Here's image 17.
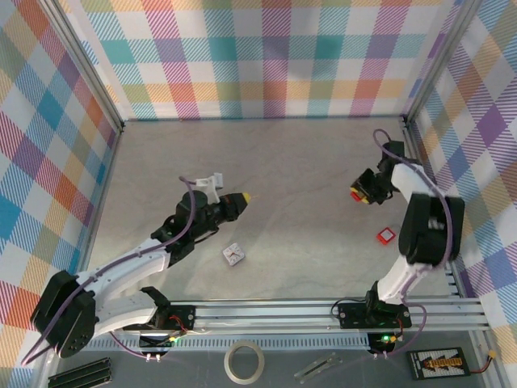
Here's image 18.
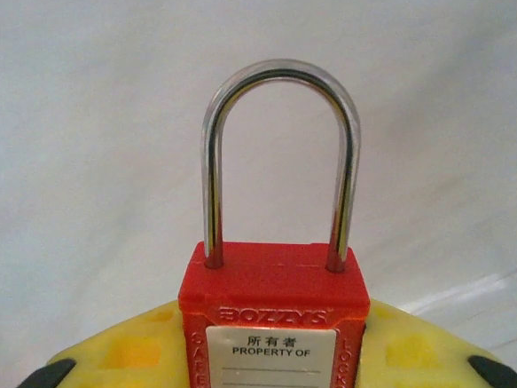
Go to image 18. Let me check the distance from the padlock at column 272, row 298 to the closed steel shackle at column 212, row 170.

2.9 cm

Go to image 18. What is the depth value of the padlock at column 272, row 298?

7.0 cm

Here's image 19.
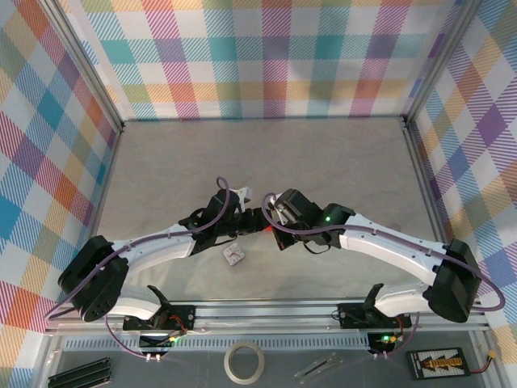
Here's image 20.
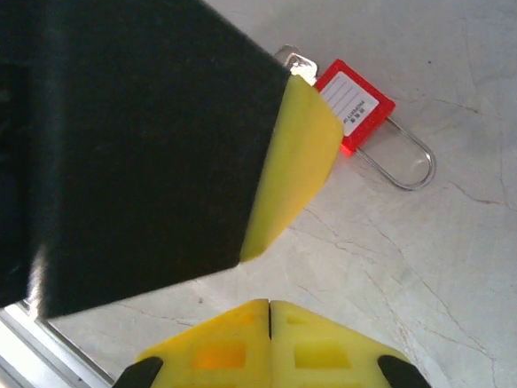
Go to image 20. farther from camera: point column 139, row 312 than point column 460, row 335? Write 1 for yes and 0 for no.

1

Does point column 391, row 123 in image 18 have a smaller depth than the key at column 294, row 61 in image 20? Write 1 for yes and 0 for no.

1

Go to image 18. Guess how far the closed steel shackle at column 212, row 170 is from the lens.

7.3 cm

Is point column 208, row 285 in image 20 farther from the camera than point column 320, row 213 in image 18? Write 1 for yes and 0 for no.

1

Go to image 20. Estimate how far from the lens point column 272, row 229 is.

6.5 cm

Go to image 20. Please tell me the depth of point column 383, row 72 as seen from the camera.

21.6 cm

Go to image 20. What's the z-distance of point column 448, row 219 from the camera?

20.4 cm

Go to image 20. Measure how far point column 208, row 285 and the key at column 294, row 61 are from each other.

16.0 cm

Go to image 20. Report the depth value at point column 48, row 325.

26.0 cm

